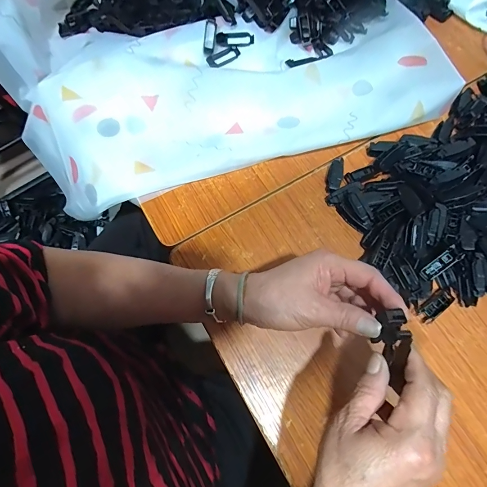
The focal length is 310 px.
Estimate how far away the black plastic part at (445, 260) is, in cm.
36.7
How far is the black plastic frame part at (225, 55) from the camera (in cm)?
47.6
